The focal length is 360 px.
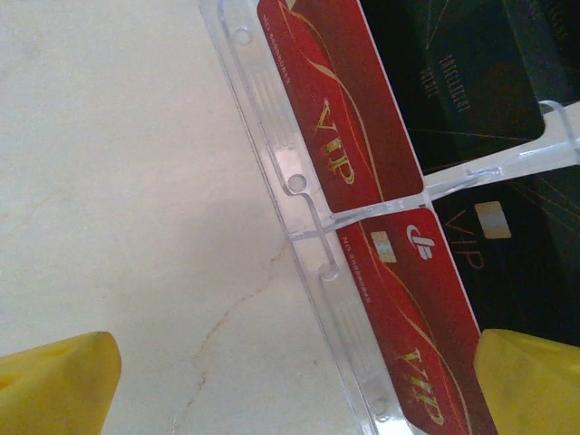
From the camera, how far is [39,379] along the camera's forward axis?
0.223 feet

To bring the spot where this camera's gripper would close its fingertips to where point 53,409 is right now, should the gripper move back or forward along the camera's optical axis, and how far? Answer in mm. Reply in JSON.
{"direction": "back", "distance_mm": 23}

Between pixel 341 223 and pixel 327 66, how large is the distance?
55mm

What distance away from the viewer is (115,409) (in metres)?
0.13

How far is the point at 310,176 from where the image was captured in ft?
0.46

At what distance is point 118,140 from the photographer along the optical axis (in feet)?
0.42

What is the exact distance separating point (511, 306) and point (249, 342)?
89 millimetres

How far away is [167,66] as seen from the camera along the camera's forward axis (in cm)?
13.3

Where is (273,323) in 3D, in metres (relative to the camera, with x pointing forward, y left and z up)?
(0.138, 0.007, -0.041)

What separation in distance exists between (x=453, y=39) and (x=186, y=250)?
0.352 feet

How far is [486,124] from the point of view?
0.09m

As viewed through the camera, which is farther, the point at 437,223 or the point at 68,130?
the point at 68,130

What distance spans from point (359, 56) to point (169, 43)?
0.08 meters

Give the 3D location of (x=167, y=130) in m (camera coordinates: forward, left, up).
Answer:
(0.133, 0.046, 0.032)

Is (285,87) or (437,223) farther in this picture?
(285,87)

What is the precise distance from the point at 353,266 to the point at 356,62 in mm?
73

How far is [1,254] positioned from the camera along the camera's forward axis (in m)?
0.12

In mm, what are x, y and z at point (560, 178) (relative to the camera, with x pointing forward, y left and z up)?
(81, -62, 9)

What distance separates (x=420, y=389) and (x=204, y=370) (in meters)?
0.08

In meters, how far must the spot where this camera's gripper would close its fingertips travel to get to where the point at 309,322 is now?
0.05

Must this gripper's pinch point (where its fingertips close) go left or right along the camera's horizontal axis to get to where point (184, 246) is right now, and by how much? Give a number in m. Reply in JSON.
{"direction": "left", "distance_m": 0.041}

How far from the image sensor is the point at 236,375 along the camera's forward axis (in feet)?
0.44

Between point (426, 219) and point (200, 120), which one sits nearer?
point (426, 219)

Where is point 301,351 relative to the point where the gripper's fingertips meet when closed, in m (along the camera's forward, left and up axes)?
(0.046, -0.003, -0.018)

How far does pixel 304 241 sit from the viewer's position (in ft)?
0.46
